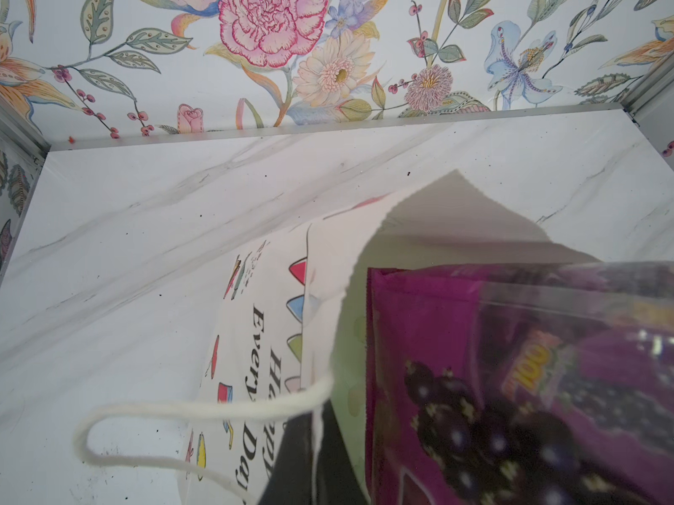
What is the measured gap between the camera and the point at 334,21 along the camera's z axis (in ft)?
1.387

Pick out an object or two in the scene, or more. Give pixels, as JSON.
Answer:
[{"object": "cord handle", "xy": [175, 410]}]

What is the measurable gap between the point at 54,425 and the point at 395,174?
22.08 inches

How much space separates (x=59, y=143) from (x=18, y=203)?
0.389ft

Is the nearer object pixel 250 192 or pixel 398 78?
pixel 250 192

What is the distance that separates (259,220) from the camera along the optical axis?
17.14 inches

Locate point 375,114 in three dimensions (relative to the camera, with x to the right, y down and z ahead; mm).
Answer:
(75, -261, 575)

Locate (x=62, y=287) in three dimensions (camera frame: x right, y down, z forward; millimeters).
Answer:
(-379, 45, 360)

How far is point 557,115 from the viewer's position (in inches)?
23.77

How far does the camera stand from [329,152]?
50.7cm

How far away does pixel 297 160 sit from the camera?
0.493 m

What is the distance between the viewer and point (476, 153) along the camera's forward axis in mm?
541

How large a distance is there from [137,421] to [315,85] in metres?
0.532

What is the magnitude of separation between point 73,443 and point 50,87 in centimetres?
47.9

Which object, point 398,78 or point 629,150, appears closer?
point 398,78

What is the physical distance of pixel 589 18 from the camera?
1.673 ft

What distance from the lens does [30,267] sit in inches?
14.35

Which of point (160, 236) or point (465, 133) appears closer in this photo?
point (160, 236)
